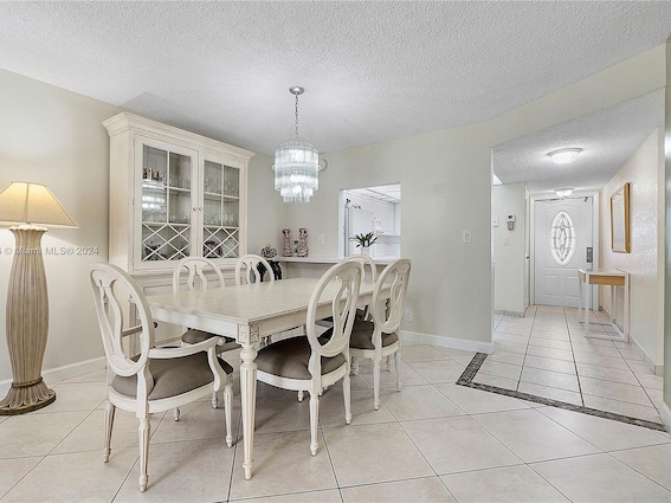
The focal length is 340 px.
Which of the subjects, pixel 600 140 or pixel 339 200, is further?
pixel 339 200

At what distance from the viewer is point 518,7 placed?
5.70ft

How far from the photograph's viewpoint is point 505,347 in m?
3.62

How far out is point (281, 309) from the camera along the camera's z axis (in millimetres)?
1688

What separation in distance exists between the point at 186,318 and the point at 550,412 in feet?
7.39

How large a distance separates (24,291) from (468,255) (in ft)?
11.8

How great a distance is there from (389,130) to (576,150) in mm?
1834

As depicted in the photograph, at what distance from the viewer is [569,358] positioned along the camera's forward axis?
10.8 feet

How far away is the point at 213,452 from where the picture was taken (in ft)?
5.57

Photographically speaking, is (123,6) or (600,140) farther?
(600,140)

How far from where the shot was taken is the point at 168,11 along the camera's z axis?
171 cm

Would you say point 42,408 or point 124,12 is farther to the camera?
point 42,408

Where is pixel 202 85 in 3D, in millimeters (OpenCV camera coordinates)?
(-984, -1227, 2491)

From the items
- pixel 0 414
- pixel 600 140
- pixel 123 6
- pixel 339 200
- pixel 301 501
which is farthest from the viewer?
pixel 339 200

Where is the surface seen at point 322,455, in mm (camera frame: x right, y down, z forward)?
(-67, 1015, 1694)

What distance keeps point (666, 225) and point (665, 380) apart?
90 centimetres

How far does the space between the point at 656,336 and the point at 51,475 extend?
13.7 ft

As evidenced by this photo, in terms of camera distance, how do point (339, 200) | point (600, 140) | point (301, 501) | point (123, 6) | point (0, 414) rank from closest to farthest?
point (301, 501) → point (123, 6) → point (0, 414) → point (600, 140) → point (339, 200)

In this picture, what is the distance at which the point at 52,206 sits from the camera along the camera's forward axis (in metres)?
2.13

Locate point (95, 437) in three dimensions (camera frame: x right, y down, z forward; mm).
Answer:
(-1303, 1007, 1805)

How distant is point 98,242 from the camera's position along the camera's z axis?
2.76 m

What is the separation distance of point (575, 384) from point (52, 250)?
13.4 ft

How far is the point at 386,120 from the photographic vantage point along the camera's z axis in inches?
128
